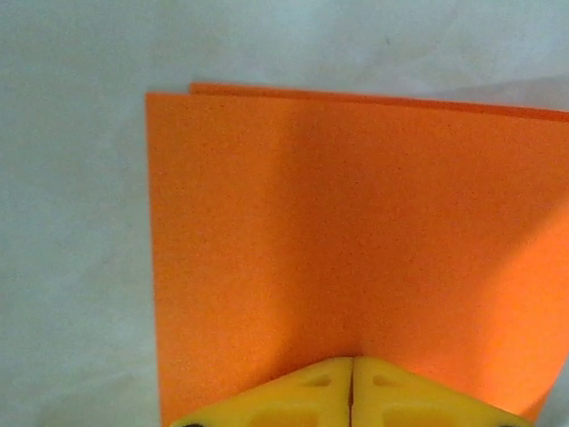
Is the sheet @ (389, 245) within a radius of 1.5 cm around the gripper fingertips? nope
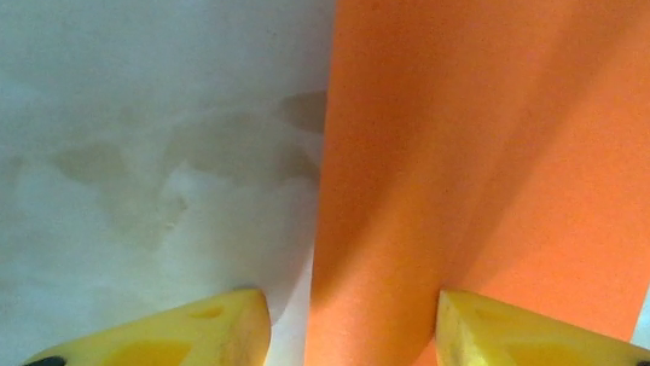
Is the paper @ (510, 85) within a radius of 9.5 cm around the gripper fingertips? yep
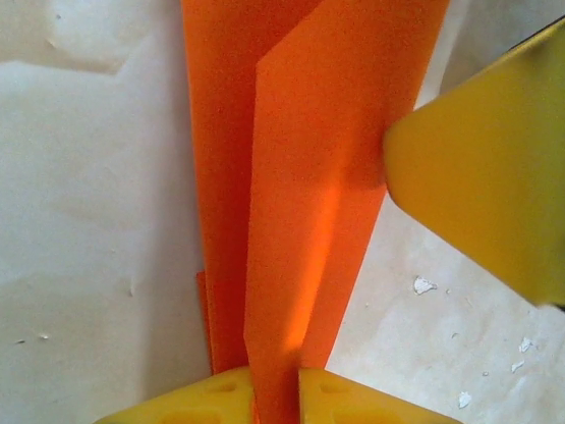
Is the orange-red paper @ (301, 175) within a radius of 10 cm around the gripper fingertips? yep
